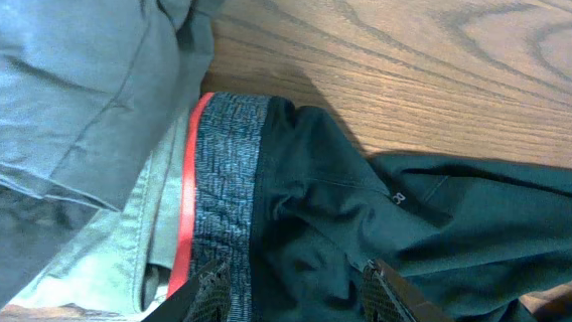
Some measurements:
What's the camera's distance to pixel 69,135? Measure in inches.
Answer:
Maybe 5.6 in.
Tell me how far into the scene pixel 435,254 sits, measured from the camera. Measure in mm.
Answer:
257 mm from the camera.
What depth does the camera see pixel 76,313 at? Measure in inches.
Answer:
About 8.3 in from the camera.
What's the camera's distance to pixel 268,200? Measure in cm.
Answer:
The camera is 21.5 cm from pixel 268,200.
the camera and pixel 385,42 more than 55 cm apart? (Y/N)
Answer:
N.
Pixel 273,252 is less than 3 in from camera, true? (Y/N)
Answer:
N.
